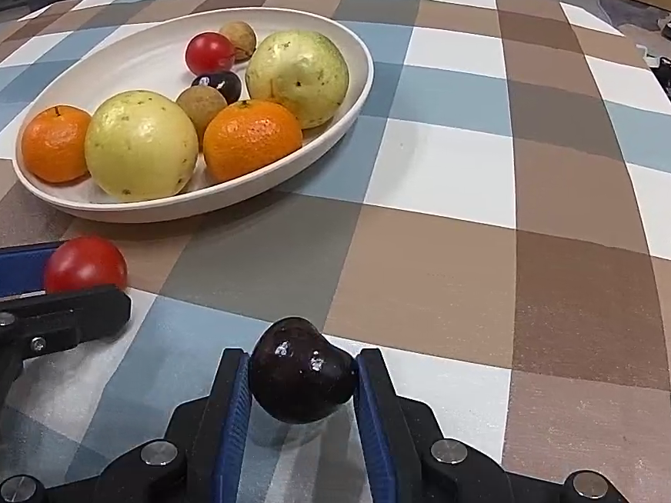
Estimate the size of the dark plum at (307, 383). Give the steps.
Actual size: about 2.8 cm
Endpoints: (257, 342), (337, 407)
Apparent size = sqrt((337 - 257)^2 + (407 - 342)^2) = 103 px
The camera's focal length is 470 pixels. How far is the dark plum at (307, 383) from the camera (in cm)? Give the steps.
Depth = focal length * actual size / apparent size = 470 * 2.8 / 103 = 12.8 cm
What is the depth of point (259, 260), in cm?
19.9
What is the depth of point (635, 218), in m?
0.19
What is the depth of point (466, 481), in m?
0.07
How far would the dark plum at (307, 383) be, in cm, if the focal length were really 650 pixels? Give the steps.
Depth = focal length * actual size / apparent size = 650 * 2.8 / 103 = 17.7 cm
